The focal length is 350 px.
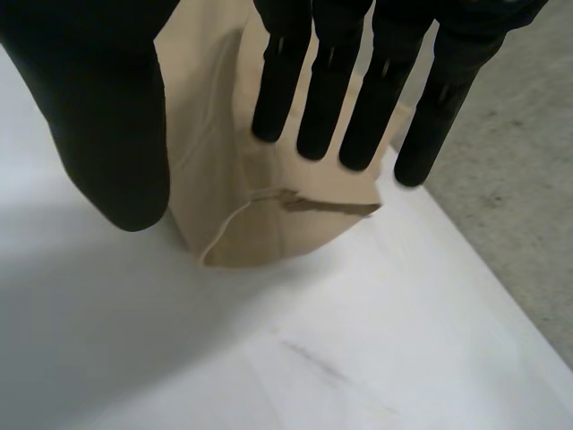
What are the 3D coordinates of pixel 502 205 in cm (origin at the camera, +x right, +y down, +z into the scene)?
(34.9, -1.0, 55.6)

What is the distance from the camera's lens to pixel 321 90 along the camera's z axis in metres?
0.135

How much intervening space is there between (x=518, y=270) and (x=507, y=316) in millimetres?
142

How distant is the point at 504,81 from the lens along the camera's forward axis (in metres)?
0.539

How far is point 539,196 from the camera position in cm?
52.9

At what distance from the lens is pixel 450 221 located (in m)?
0.592

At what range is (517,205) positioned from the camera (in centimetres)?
54.6

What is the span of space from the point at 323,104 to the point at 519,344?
422 millimetres

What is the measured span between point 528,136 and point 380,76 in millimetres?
531

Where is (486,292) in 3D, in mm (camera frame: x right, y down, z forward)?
(264, 104, 454)

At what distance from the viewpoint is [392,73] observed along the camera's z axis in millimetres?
124

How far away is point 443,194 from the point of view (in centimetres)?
60.4

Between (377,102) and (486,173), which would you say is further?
(486,173)

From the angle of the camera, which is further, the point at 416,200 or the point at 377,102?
the point at 416,200

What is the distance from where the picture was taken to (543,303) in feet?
1.757

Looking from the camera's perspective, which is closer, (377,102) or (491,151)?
(377,102)

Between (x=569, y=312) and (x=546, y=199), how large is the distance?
0.560ft

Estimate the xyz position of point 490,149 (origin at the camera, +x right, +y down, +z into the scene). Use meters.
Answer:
(0.331, -0.101, 0.560)

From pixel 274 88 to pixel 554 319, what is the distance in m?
0.608

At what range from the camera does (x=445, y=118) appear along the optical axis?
0.121m

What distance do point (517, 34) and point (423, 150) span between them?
554mm
